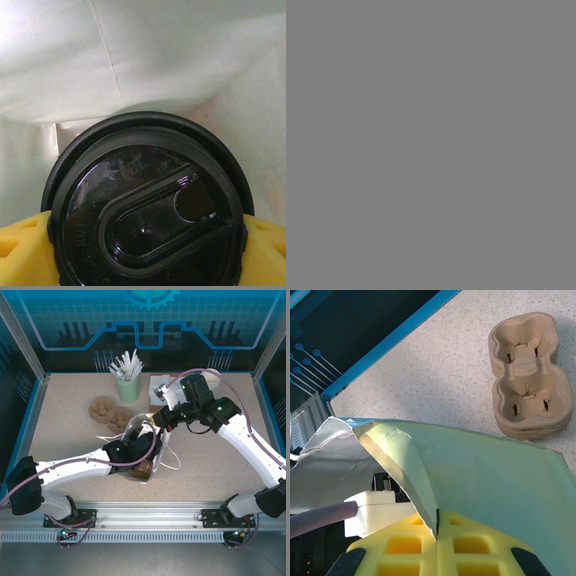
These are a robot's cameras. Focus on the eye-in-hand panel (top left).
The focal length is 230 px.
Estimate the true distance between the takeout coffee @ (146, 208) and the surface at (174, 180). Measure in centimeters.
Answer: Just about 1.4 centimeters.
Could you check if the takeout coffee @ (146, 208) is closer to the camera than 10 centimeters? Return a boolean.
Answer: True
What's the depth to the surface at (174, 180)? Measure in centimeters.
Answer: The surface at (174, 180) sits about 8.2 centimeters away.
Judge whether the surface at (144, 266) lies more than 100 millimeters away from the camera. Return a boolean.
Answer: False
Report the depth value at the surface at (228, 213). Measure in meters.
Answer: Close to 0.081 meters.
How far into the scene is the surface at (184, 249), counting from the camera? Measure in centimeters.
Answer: The camera is 7.9 centimeters from the surface at (184, 249).
